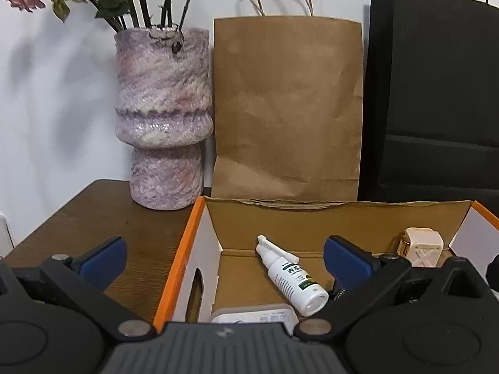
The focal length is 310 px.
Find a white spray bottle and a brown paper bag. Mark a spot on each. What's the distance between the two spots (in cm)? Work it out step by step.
White spray bottle: at (290, 279), depth: about 24.5 cm
Brown paper bag: at (288, 109), depth: about 38.7 cm
Difference in the image plane: about 16.8 cm
Depth difference = 38.7 - 24.5 = 14.2 cm
Total distance = sqrt(difference in the image plane^2 + depth difference^2) = sqrt(16.8^2 + 14.2^2) = 22.0 cm
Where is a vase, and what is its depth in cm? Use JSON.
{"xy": [164, 118], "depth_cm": 35.7}
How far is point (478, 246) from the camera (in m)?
0.251
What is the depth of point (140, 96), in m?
0.347
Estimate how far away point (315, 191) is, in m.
0.397
